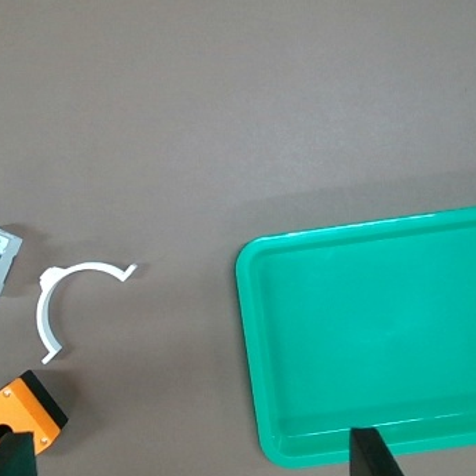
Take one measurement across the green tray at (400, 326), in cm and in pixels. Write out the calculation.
True size ≈ 26.7 cm
Opposite edges: (382, 221), (414, 452)
Apparent size = √((414 - 382)² + (452 - 221)²) = 233 px
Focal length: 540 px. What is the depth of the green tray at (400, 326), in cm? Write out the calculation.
Distance from the camera = focal length × true size / apparent size = 540 × 26.7 / 233 = 61.9 cm
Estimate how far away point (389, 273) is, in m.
0.612
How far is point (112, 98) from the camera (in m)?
0.603
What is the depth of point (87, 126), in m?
0.606
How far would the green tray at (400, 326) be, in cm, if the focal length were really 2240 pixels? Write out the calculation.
Distance from the camera = focal length × true size / apparent size = 2240 × 26.7 / 233 = 256.7 cm
